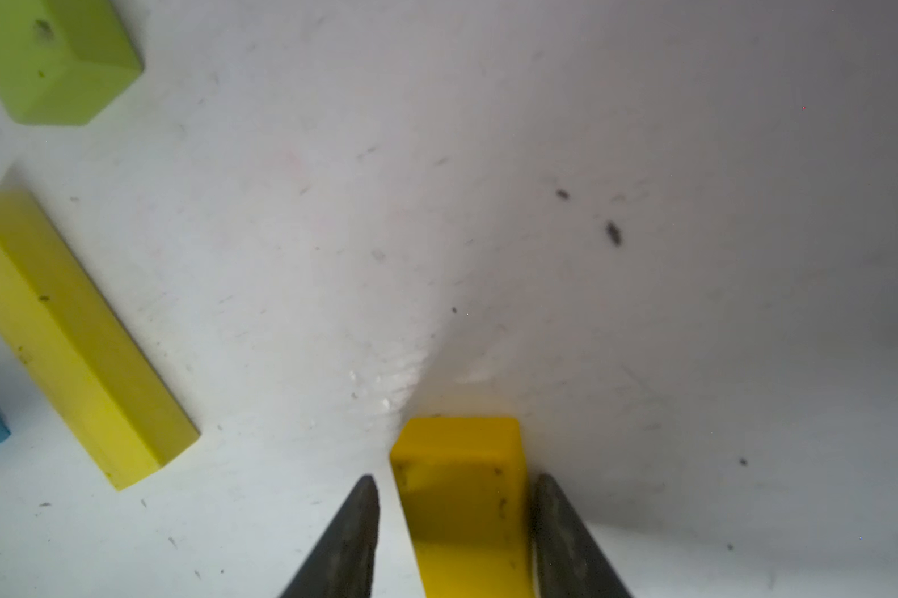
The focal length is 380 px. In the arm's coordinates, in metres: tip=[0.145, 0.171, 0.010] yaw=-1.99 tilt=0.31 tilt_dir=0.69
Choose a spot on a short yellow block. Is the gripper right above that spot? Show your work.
Short yellow block: pixel (461, 472)
Where the gripper would land: (449, 497)
Offset right in the image ≈ 0.006 m
Offset up in the image ≈ 0.017 m
Image right, in the arm's axes = (cos(yaw), sin(yaw)) = (cos(-1.99), sin(-1.99)) = (-0.407, -0.913)
Image up, in the arm's axes = (-sin(yaw), cos(yaw)) = (0.913, -0.407)
Move = offset right × image right + offset up × image up = 0.006 × (-0.407, -0.913) + 0.017 × (0.913, -0.407) = (0.013, -0.012) m
Goal = tip + move = (0.145, 0.171) + (0.013, -0.012) = (0.158, 0.159) m
Distance to move = √(0.013² + (-0.012)²) = 0.018 m
Lined up (within 0.02 m)? 0.018 < 0.02, so yes
